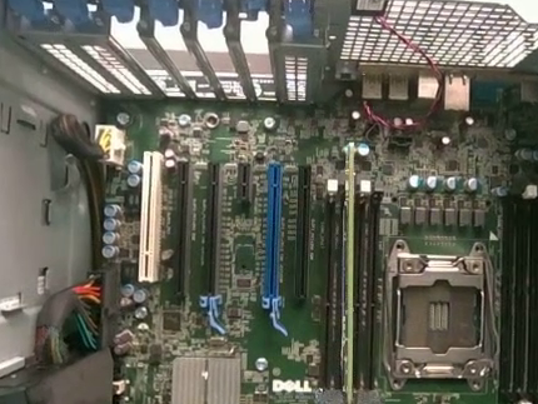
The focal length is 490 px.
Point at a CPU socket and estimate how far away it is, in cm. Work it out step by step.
Pixel: (438, 307)
Endpoints: (439, 255), (439, 378)
Apparent size = 378 − 255 = 123 px
Actual size ≈ 8.4 cm
Depth = focal length × actual size / apparent size = 490 × 8.4 / 123 = 33.5 cm
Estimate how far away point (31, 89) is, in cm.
25.7
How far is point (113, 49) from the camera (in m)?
0.250
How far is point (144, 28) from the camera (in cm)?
23.3
